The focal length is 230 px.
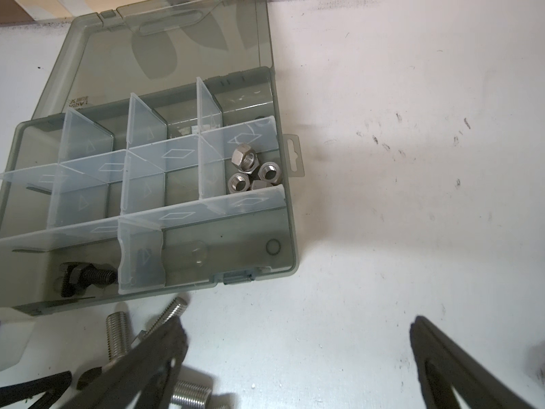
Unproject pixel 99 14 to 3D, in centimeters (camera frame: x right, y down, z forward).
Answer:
(-26.8, -27.6, 38.1)

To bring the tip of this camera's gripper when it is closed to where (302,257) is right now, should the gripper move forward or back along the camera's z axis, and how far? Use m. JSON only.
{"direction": "forward", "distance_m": 0.133}

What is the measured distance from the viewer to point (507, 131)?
21.8 cm

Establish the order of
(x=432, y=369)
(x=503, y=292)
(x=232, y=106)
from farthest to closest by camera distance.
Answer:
(x=232, y=106)
(x=503, y=292)
(x=432, y=369)

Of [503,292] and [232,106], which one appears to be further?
[232,106]

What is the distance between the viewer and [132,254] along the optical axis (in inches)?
8.64

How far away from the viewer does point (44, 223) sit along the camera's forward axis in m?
0.280

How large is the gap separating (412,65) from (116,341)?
422 mm

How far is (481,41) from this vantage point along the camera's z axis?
25.3cm

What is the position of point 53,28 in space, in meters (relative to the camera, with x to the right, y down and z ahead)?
(-0.363, -0.274, 0.416)

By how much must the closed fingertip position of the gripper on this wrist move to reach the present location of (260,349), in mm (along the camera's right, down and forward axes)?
(-20, 74, 119)

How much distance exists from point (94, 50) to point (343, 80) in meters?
0.380

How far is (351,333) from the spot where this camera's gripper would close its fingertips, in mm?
136

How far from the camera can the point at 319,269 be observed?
221 millimetres

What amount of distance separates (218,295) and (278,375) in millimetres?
87

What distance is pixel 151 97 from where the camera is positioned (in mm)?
265

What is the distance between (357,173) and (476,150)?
0.409 feet

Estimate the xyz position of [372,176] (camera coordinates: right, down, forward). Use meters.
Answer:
(0.107, -0.028, 0.235)

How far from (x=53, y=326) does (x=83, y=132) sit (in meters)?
0.196

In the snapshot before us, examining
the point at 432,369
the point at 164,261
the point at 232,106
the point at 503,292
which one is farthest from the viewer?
the point at 232,106

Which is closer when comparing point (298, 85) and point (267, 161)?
point (267, 161)

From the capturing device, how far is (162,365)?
0.292 feet

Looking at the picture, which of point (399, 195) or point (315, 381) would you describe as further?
point (399, 195)

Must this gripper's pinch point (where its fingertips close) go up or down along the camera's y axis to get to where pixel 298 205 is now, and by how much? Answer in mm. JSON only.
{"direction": "up", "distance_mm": 49}

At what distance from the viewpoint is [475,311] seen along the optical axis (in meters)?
0.184

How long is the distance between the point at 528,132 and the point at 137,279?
0.409 m

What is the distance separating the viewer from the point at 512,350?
0.172 meters
